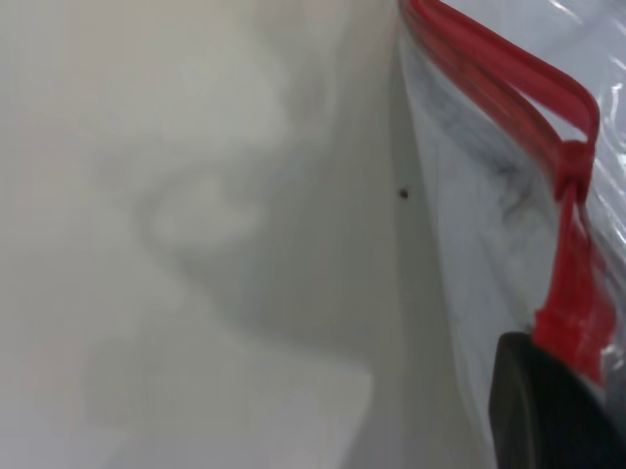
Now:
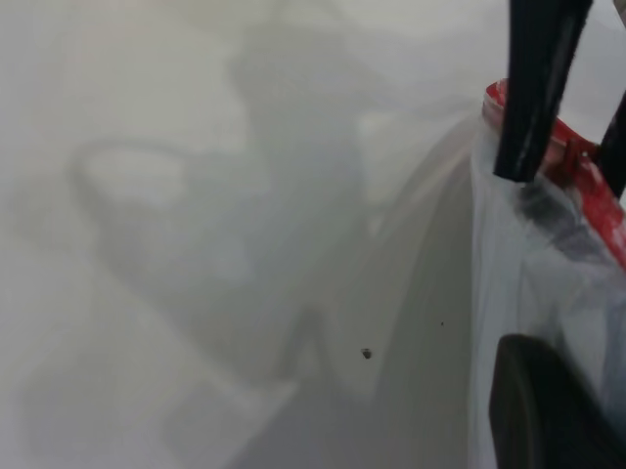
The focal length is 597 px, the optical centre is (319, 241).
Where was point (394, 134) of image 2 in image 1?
out of view
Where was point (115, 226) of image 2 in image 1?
[124, 150]
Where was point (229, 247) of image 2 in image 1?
[238, 135]
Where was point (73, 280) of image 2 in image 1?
[103, 212]
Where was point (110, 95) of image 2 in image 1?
[77, 25]
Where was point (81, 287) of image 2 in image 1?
[112, 216]
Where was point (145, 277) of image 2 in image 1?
[167, 188]
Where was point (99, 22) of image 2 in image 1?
out of view
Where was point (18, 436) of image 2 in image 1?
[99, 360]
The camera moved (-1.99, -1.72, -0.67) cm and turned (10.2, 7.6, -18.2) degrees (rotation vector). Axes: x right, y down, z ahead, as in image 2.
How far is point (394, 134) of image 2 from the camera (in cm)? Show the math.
Match in image 1: out of view, so can't triangulate
Depth by eye ≈ 34.3 cm
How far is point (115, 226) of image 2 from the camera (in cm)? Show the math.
Match in image 1: (124, 150)
Lens distortion: small
With the camera's turn undone = (124, 150) rotated by (-10.2, -7.6, 18.2) degrees = (61, 183)
Shift in x = 61 - 115 = -54 px
Pixels from centre = 61 - 319 = -258 px
Depth = (focal length × move right - pixels from centre × move ahead) / shift = (597 × (-1.99) - (-258) × (-0.67)) / (-54) = (-1188.03 - 172.86) / (-54) = -1360.89 / (-54) = 25.2 cm
